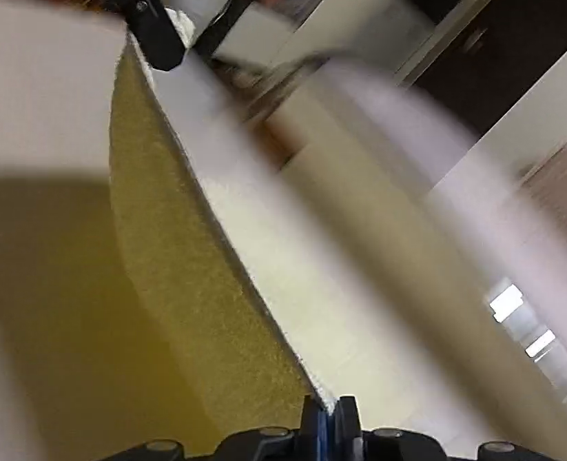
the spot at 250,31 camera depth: 248.8 centimetres
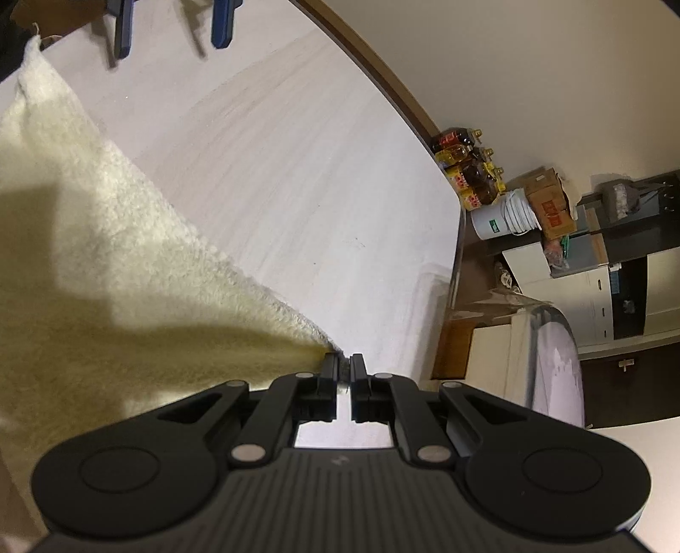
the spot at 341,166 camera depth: 23.1 centimetres
